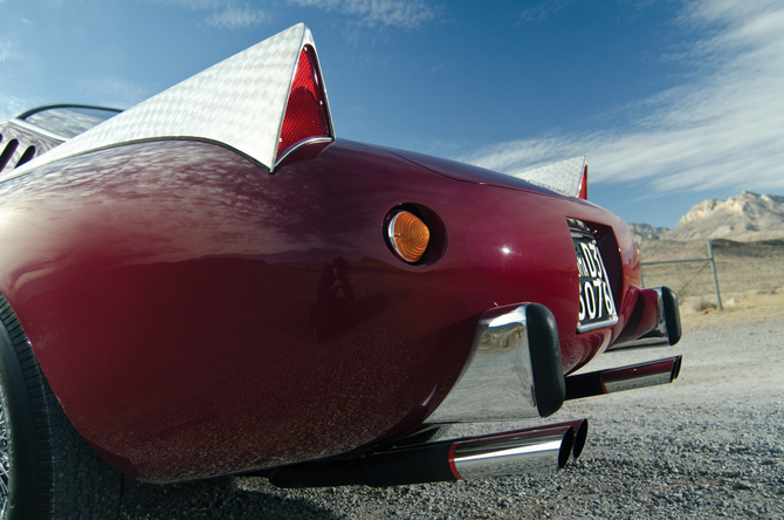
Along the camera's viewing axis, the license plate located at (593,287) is 133.1cm out.
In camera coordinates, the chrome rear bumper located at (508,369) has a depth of 92.9cm.
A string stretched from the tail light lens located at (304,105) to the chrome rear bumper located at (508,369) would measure 53.1cm.
